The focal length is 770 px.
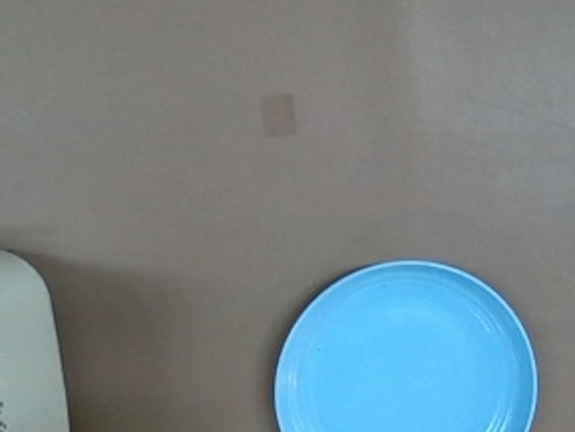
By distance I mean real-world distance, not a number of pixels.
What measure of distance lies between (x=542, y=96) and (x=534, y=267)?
12.8 centimetres

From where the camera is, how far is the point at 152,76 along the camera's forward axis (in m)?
0.58

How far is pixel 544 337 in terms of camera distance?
59.0 cm

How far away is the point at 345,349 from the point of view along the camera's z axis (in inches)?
22.74

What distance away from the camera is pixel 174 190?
1.903ft

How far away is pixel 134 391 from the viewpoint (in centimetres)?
58.4

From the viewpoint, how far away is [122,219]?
580 mm

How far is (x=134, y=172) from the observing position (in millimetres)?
579

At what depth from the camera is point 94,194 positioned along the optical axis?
57.9 cm

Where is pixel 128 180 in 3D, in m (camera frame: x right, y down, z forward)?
(-0.117, -0.025, 0.579)

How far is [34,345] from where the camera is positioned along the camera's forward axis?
0.51m

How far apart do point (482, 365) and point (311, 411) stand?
0.14 m

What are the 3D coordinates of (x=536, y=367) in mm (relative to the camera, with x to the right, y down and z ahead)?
(196, 119, 590)

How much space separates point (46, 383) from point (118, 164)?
0.546 feet

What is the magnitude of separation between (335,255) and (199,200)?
109mm

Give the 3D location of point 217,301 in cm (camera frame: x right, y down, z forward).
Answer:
(-5.2, 6.5, 58.3)

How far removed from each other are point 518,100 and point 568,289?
5.88 inches

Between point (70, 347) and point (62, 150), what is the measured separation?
147 millimetres
